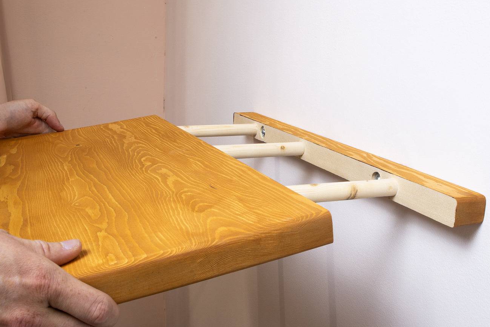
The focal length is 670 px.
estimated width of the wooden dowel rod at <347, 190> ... 0.019 metres
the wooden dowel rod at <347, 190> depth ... 0.774 metres
